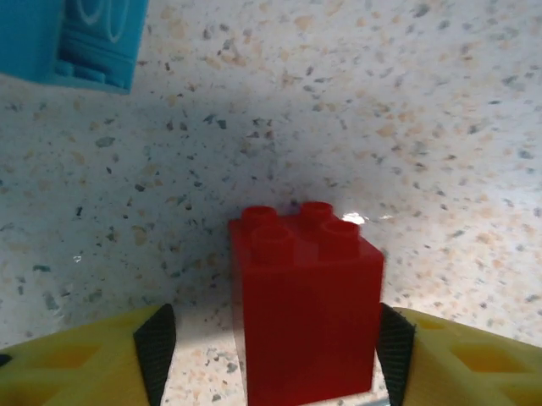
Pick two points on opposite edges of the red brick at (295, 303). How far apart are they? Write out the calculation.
True size ≈ 3.1 cm
Edges: (243, 309), (380, 294)
Apparent size = √((380 − 243)² + (309 − 294)²) = 138 px
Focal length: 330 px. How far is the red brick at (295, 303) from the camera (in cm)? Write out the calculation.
Depth = focal length × true size / apparent size = 330 × 3.1 / 138 = 7.4 cm
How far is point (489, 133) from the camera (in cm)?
10.4
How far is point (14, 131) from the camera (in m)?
0.077
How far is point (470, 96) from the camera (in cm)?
9.9
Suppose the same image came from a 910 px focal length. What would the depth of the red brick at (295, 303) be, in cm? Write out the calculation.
Depth = focal length × true size / apparent size = 910 × 3.1 / 138 = 20.4 cm
